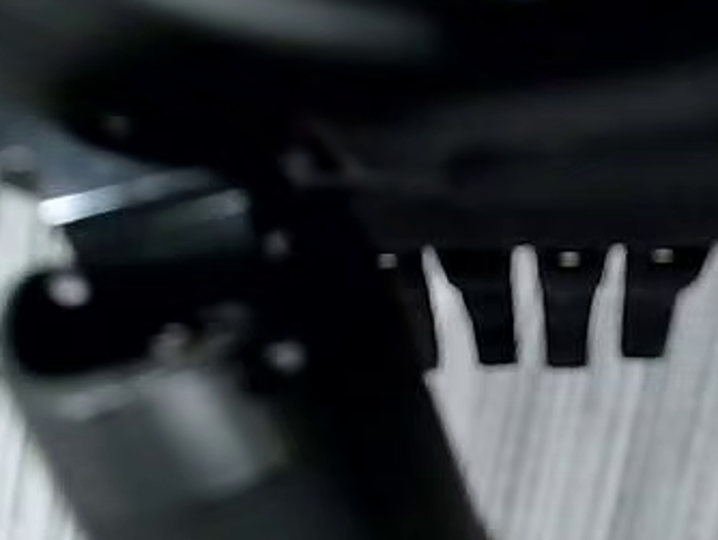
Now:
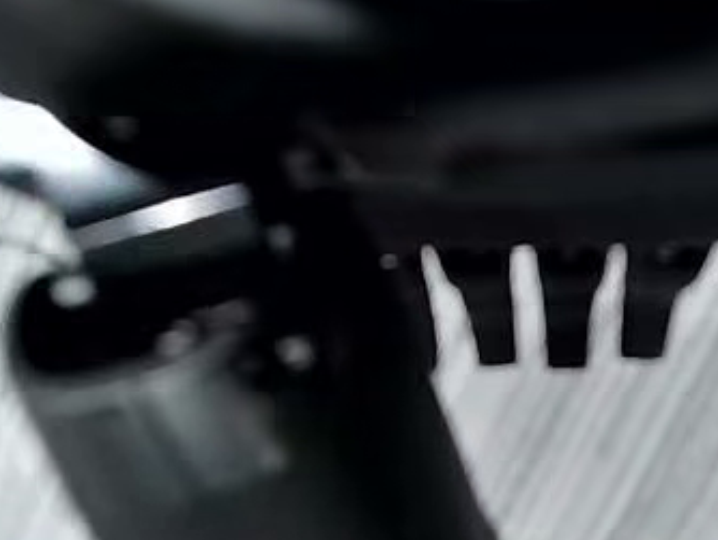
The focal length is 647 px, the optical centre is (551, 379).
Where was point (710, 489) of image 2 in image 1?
[703, 409]
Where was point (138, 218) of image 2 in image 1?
moved
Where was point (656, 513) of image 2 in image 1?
[658, 450]
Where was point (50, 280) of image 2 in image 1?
on the gripper
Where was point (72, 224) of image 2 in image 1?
on the gripper
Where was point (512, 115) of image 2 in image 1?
on the gripper
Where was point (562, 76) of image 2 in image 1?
on the gripper
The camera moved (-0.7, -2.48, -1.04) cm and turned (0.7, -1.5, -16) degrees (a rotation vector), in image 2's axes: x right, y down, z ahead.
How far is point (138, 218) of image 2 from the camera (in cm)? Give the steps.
Match in image 1: it moved, so can't triangulate
Depth ≈ 5.3 cm
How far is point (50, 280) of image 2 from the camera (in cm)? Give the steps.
Match in image 1: it moves with the camera, so can't triangulate
Depth ≈ 5.3 cm
